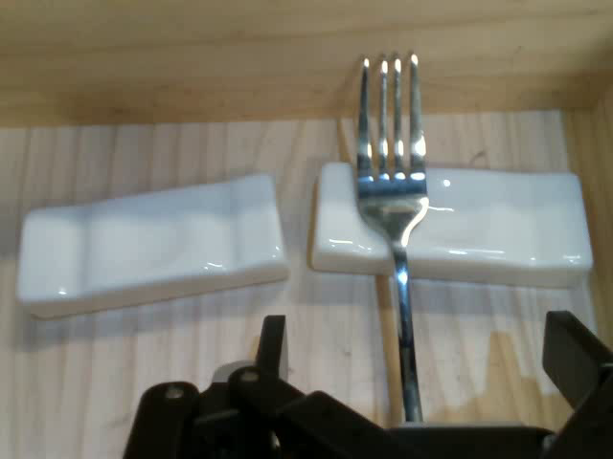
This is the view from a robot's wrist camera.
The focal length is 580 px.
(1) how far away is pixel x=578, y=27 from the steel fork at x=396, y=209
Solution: 9.0 centimetres
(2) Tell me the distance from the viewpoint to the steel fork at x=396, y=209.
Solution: 22.3 centimetres
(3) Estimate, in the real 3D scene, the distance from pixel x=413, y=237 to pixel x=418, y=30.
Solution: 7.6 centimetres
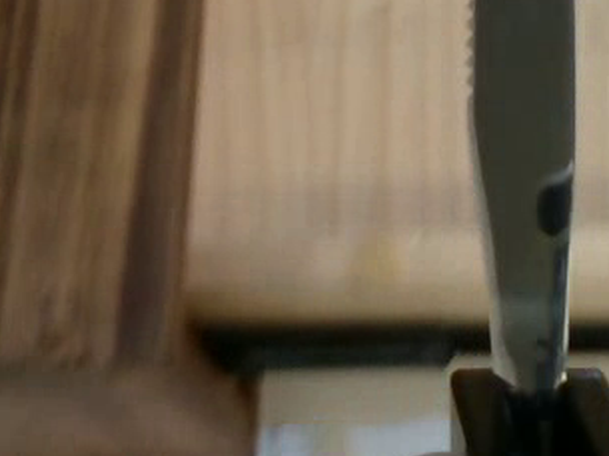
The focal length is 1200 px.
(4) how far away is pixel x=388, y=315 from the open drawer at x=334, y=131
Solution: 12.2 centimetres
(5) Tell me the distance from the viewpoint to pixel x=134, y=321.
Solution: 34.0 centimetres
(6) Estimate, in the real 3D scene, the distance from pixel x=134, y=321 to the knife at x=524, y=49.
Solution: 21.1 centimetres
